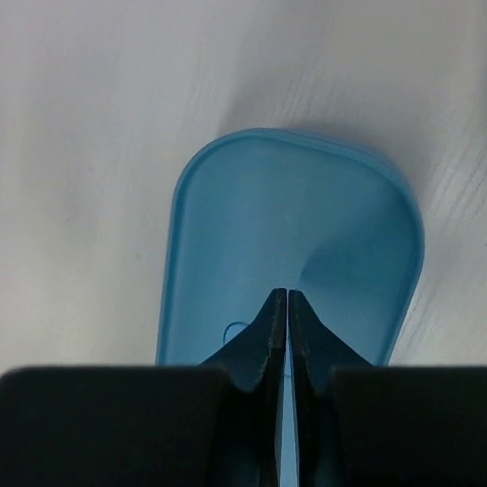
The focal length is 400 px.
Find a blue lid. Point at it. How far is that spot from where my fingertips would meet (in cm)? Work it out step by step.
Where the fingertips would meet: at (286, 299), depth ≈ 14.9 cm
Blue lid: at (305, 212), depth ≈ 14.9 cm
Forward = object depth − fingertip depth = 14.9 − 14.9 = 0.0 cm
Right of the fingertips ≈ 0.7 cm
Down from the fingertips ≈ -3.3 cm
Straight-line distance = √(forward² + right² + down²) = √(0.0² + 0.7² + (-3.3)²) = 3.4 cm
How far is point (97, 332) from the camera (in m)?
0.266
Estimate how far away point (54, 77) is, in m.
0.215
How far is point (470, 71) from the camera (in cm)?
16.2
